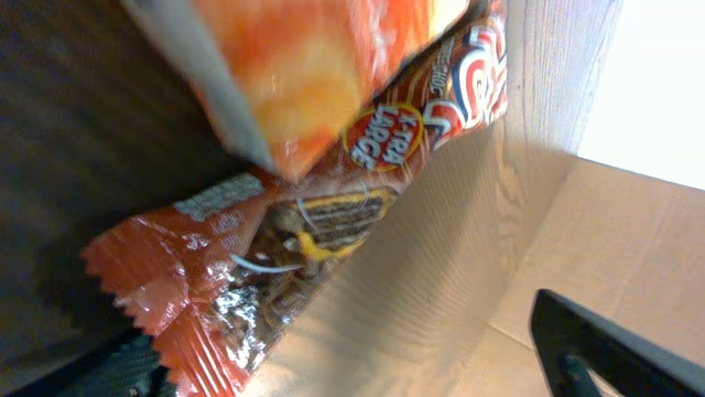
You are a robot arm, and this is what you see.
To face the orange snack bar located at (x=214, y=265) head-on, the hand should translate 3.0 cm to the left and 2.4 cm up.
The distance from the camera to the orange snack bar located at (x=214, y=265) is 8.0 cm.
